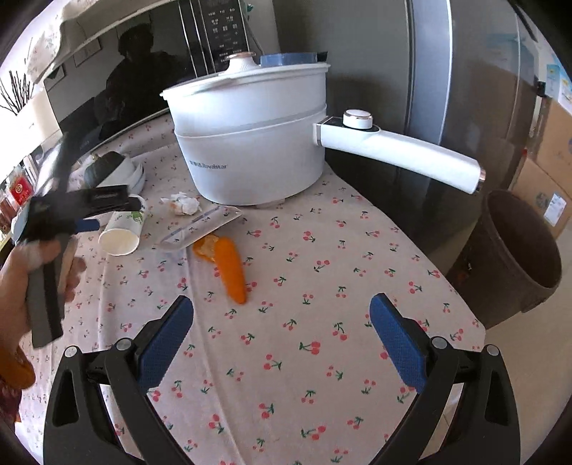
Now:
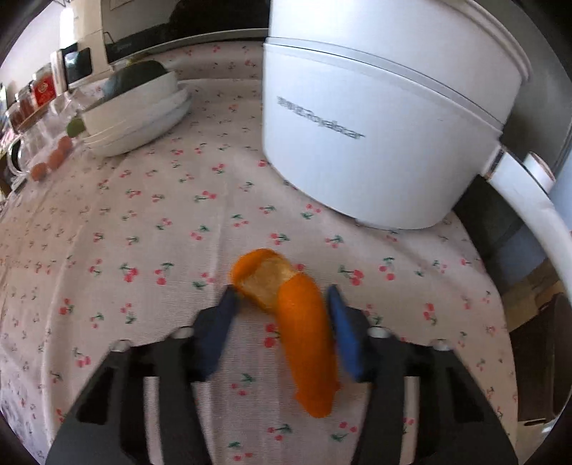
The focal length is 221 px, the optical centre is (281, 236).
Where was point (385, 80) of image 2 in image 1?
[223, 137]
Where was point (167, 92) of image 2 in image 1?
[129, 172]
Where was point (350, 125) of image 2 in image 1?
[220, 163]
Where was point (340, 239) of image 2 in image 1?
[245, 219]
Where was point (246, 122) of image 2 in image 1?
[184, 174]
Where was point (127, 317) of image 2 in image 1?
[149, 294]
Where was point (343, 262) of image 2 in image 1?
[248, 229]
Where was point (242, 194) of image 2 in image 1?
[192, 217]
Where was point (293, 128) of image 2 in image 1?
[202, 174]
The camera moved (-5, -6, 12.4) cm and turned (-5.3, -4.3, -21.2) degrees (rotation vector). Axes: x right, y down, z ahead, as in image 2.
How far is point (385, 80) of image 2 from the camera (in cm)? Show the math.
Match in image 1: (223, 137)
Lens distortion: too large to triangulate
Depth ≈ 7.7 cm
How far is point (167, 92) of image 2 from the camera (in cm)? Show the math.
Match in image 1: (129, 172)
Lens distortion: too large to triangulate
Depth ≈ 19.9 cm
